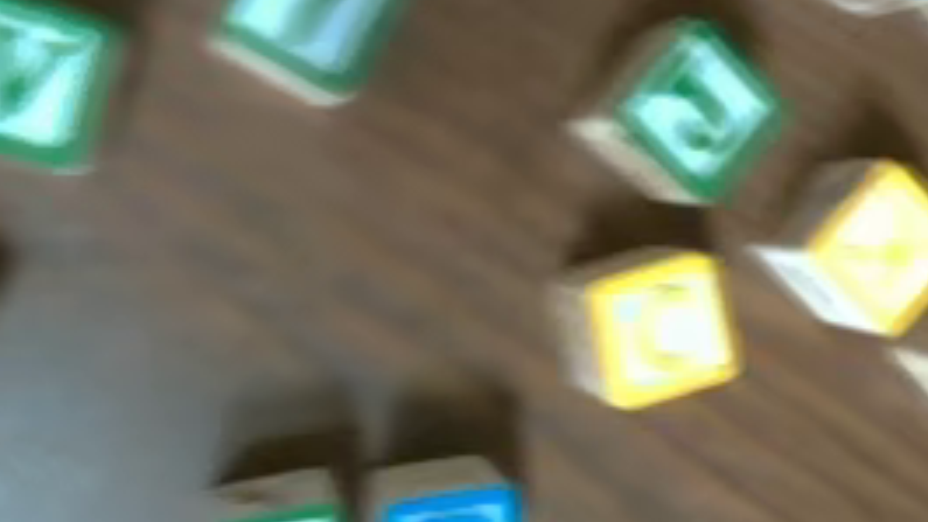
In this image, is the B-sided cube seen at <870, 253> narrower than 0.7 inches? -> No.
